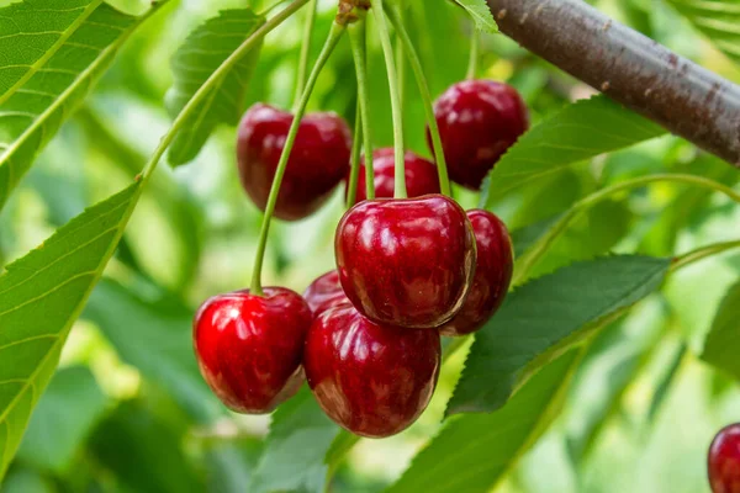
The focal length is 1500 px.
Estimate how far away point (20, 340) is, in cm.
28.5
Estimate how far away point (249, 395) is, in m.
0.282
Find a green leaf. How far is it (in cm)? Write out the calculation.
Position in the image: (549, 324)
Edges: (448, 406), (653, 258)
Size in the image = sqrt((653 - 448)^2 + (406 - 258)^2) = 253 px
Actual size: about 5.0 cm
Distance = focal length * actual size / size in the image = 1500 * 5.0 / 253 = 29.6 cm
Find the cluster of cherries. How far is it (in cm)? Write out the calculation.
Position in the image: (374, 268)
Edges: (260, 413), (497, 83)
Size in the image = sqrt((497 - 260)^2 + (413 - 83)^2) = 406 px
Actual size: about 7.3 cm
Distance = focal length * actual size / size in the image = 1500 * 7.3 / 406 = 27.0 cm
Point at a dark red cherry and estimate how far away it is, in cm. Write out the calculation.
Position in the image: (406, 259)
Edges: (334, 245), (472, 271)
Size in the image = sqrt((472 - 334)^2 + (271 - 245)^2) = 140 px
Actual size: about 2.3 cm
Distance = focal length * actual size / size in the image = 1500 * 2.3 / 140 = 24.6 cm
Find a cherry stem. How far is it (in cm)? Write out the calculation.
Position in the image: (286, 153)
Edges: (252, 291), (336, 22)
Size in the image = sqrt((336 - 252)^2 + (291 - 22)^2) = 282 px
Actual size: about 5.3 cm
Distance = focal length * actual size / size in the image = 1500 * 5.3 / 282 = 28.2 cm
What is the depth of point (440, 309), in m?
0.252
